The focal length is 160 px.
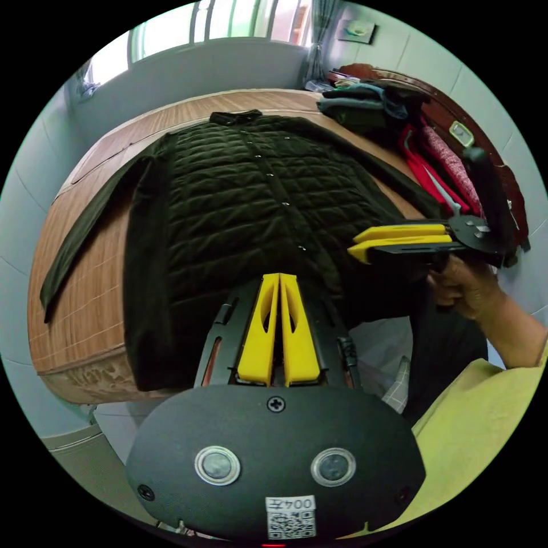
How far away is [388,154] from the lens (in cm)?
48.1

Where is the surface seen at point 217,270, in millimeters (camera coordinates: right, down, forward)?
(-77, -11, 206)

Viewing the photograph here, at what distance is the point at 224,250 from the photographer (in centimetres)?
21.6

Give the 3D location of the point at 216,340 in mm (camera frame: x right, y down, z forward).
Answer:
(-30, 31, 74)

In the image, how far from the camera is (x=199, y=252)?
21.1 centimetres

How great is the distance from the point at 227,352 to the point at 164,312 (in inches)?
6.58

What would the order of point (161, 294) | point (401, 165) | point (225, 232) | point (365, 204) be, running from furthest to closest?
point (401, 165)
point (365, 204)
point (225, 232)
point (161, 294)

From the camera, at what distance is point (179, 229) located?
0.721ft

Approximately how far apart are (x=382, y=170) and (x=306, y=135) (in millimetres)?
254

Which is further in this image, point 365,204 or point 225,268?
point 365,204

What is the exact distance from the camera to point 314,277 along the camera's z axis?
21.9cm

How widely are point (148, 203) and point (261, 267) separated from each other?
0.845 ft

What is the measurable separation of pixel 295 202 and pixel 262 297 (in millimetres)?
223

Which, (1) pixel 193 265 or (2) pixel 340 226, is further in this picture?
(2) pixel 340 226

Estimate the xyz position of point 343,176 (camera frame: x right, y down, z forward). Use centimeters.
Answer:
(16.5, -24.7, 32.0)

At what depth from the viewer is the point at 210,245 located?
0.216 meters

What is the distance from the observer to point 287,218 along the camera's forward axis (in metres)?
0.246

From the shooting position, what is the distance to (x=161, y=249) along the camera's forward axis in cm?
20.5

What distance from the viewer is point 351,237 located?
249mm

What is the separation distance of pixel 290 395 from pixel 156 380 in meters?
0.228

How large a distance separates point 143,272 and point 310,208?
11.35 inches

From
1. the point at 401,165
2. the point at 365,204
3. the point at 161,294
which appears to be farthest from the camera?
the point at 401,165

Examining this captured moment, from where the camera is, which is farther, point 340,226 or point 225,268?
point 340,226
